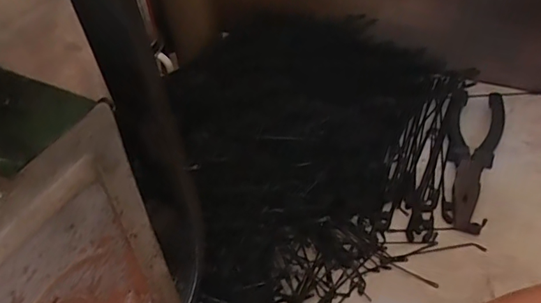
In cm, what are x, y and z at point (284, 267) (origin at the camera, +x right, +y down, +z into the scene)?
(1.1, 9.1, 39.2)

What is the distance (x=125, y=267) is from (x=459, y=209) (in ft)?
1.11

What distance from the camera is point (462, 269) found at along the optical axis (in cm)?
39.9

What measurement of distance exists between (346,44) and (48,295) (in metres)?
0.50

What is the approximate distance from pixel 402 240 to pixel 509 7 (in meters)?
0.29

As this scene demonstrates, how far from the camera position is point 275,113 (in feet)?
1.55

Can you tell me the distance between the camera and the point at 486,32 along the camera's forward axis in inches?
23.75

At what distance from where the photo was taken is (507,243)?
41.4cm

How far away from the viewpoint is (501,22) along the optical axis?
57.0 cm

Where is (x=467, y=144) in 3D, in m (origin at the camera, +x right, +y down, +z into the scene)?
(0.194, -0.007, 0.494)

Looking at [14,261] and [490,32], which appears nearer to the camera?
[14,261]

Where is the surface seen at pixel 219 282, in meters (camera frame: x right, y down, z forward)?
(-0.038, 0.096, 0.367)

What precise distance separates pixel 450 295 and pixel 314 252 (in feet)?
0.36

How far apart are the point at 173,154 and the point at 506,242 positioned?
0.32 metres

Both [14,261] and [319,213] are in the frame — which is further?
[319,213]

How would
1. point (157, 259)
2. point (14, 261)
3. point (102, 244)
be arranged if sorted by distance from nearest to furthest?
1. point (14, 261)
2. point (102, 244)
3. point (157, 259)

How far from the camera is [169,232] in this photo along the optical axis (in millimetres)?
252

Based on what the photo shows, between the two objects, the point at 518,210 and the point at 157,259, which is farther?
the point at 518,210

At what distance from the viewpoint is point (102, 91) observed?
0.51 meters

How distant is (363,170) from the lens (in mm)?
456

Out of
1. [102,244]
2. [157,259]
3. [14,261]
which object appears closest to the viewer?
[14,261]

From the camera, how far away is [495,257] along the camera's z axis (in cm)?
40.5

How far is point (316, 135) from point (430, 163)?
0.11 metres
